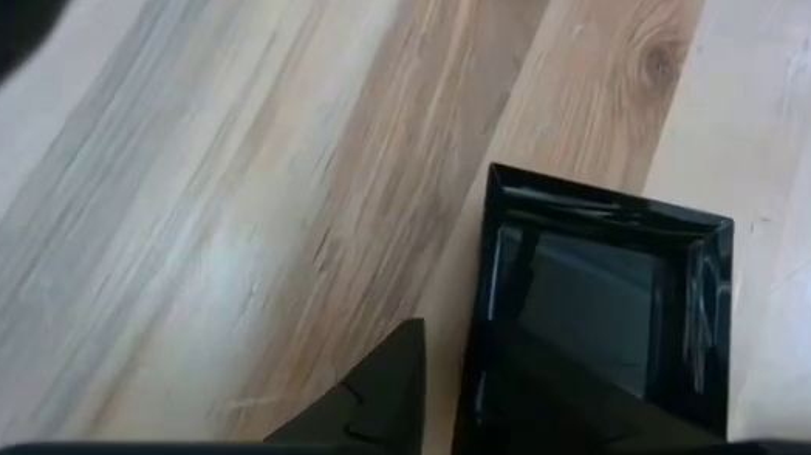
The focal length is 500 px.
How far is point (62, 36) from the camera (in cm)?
10.7
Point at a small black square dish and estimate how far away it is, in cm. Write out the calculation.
Pixel: (605, 273)
Opposite edges: (472, 312), (727, 344)
Size in the image = √((727 − 472)² + (344 − 312)²) = 257 px
Actual size ≈ 5.9 cm
Distance = focal length × actual size / size in the image = 500 × 5.9 / 257 = 11.5 cm
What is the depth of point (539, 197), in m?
0.111
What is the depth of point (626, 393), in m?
0.071
